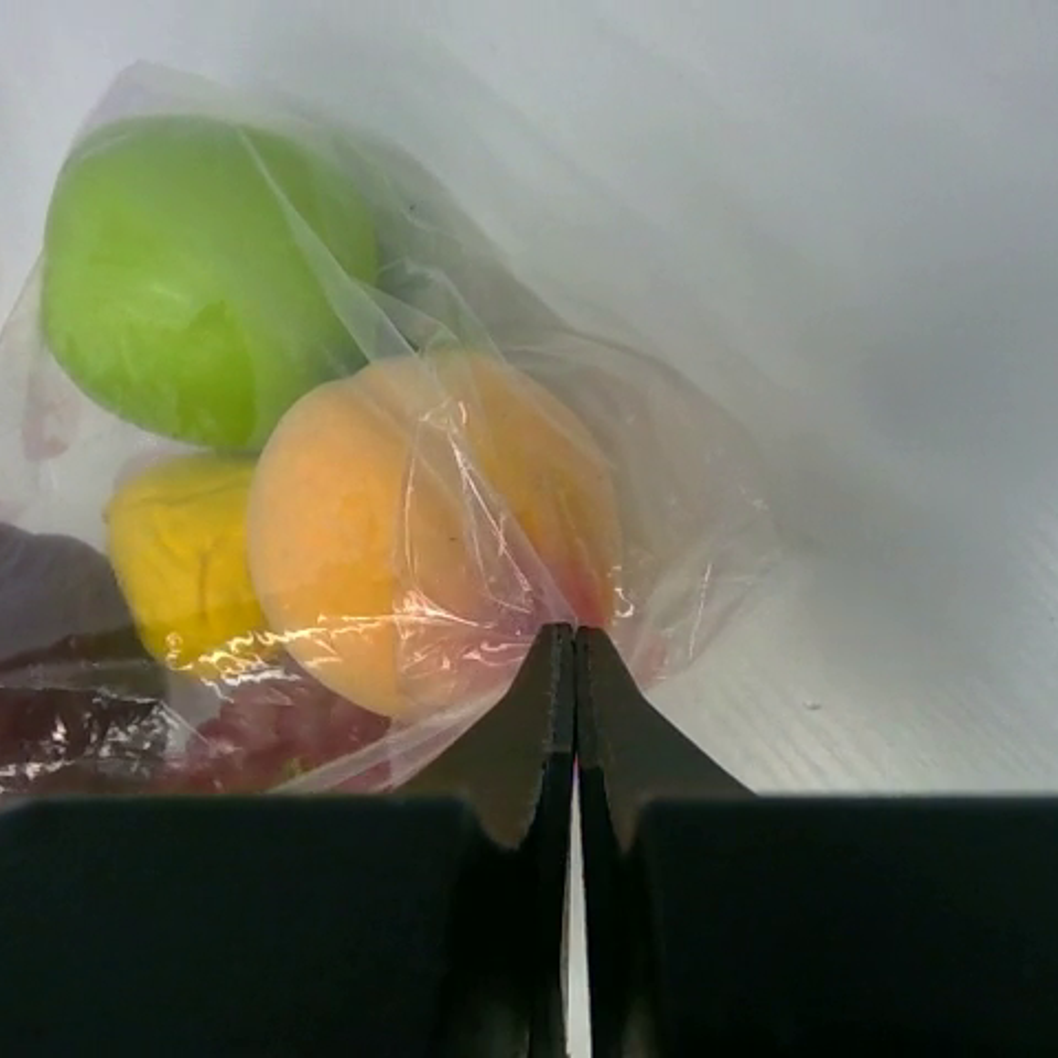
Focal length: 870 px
1. Estimate the green apple's real width, not how big it looks in the image. Answer in cm. Format: JSON
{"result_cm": 7.5}
